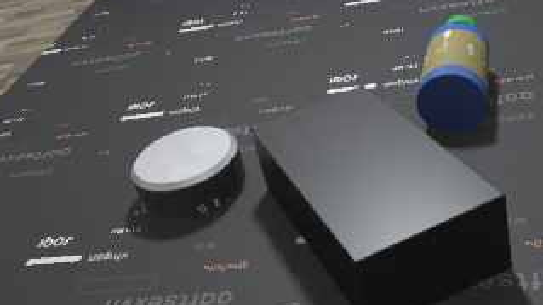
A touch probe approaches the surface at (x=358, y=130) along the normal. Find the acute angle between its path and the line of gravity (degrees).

0

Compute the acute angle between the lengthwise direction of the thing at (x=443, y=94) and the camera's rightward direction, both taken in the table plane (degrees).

74

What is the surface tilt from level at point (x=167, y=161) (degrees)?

0

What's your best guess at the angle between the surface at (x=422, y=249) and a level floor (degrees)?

90

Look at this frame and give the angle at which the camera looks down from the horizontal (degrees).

31

